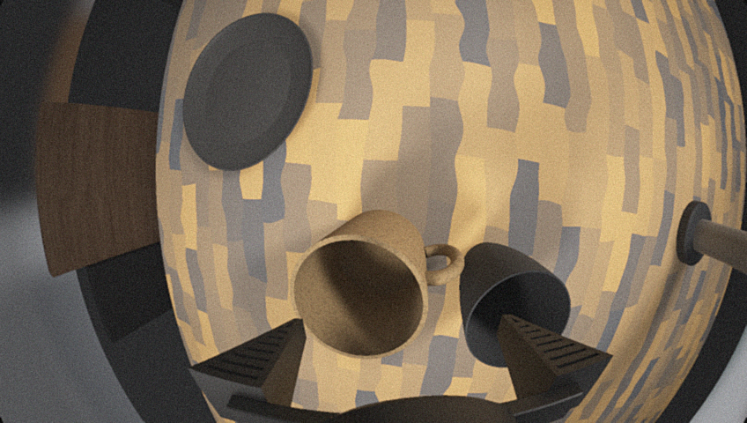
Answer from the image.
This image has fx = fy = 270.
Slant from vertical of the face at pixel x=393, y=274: 90°
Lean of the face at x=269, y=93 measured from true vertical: 90°
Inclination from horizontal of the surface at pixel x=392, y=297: 89°
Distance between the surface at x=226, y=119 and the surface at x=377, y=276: 24.0 centimetres
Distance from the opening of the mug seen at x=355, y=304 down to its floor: 9.8 centimetres
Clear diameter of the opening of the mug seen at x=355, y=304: 8.3 centimetres
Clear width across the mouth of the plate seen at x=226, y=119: 18.0 centimetres
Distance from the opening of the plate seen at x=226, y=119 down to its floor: 1.3 centimetres
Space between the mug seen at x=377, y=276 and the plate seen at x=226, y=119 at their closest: 9.7 centimetres
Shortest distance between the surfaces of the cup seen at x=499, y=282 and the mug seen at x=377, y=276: 0.6 centimetres
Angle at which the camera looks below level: 77°
